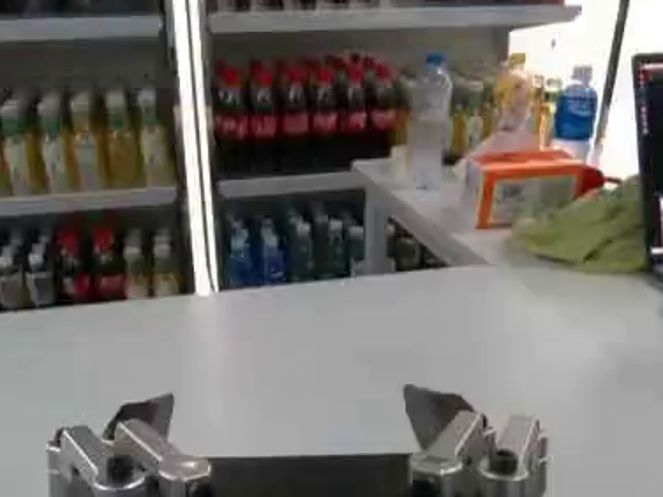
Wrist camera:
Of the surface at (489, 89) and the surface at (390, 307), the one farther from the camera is the surface at (489, 89).
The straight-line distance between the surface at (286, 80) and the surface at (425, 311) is 91.1cm.
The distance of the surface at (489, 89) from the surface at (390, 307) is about 101.2cm.
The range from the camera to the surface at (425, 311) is 60.5cm.
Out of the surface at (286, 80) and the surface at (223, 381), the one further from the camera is the surface at (286, 80).
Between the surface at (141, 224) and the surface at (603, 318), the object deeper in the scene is the surface at (141, 224).
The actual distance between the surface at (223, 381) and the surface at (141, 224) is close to 111.6cm.
